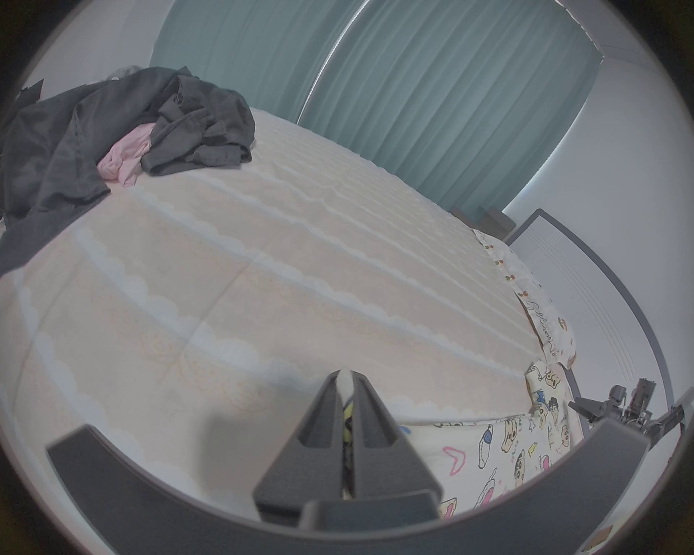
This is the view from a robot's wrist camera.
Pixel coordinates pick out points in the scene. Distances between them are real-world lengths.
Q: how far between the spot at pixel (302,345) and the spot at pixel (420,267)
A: 23 cm
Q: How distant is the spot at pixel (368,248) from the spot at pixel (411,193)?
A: 67 cm
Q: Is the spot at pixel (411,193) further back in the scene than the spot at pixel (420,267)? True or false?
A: true
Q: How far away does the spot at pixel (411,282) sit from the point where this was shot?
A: 24 cm
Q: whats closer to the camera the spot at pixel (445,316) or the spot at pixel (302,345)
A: the spot at pixel (302,345)
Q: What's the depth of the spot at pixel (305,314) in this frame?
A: 13 cm
